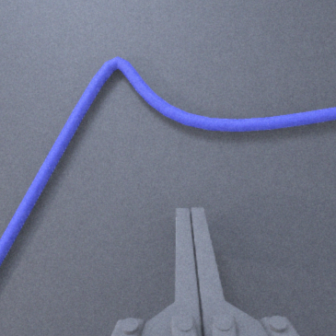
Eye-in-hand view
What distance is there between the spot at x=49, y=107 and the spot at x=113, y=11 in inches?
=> 2.2
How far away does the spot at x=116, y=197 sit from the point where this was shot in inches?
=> 7.0
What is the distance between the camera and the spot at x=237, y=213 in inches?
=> 6.9
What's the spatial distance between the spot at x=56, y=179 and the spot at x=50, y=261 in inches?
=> 1.4
